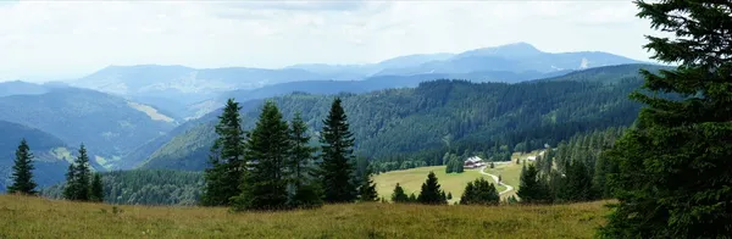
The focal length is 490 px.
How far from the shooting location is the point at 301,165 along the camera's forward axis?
3234 centimetres

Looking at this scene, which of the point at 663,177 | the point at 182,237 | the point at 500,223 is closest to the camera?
the point at 663,177

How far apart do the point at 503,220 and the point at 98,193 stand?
68351 millimetres

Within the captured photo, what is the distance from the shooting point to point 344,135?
1630 inches

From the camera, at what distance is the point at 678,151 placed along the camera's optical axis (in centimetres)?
977

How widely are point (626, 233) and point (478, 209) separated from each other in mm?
10984

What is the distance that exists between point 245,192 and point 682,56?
68.2 feet

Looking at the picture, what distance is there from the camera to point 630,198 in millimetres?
11016

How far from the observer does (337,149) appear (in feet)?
135

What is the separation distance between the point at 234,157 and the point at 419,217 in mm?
25025

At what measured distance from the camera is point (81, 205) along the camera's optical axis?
2503 centimetres

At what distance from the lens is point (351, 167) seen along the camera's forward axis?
4219 cm

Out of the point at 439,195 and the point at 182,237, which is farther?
the point at 439,195

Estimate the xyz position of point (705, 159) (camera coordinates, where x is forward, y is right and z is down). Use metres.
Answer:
(9.52, 6.67, 0.78)

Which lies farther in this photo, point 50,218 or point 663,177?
point 50,218

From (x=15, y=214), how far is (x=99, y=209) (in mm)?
5086

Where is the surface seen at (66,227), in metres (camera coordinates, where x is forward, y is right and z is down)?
(15.49, -9.56, 3.45)

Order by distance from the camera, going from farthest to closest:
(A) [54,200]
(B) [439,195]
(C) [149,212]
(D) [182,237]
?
1. (B) [439,195]
2. (A) [54,200]
3. (C) [149,212]
4. (D) [182,237]

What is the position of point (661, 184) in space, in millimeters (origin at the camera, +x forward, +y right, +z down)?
(10422, 6352, 1401)

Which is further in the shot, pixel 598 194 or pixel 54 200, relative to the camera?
pixel 598 194

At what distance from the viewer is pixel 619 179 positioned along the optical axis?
1126 centimetres

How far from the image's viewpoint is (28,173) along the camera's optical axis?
69062 millimetres

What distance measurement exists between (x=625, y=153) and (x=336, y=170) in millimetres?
31832
